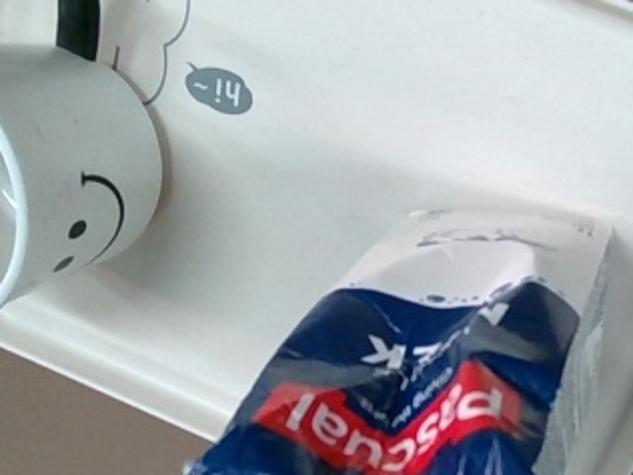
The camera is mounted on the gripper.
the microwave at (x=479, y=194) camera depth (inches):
No microwave in this image.
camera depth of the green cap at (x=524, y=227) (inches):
Can't see any green cap.
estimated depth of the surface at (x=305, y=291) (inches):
12.6
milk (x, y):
(x=405, y=407)
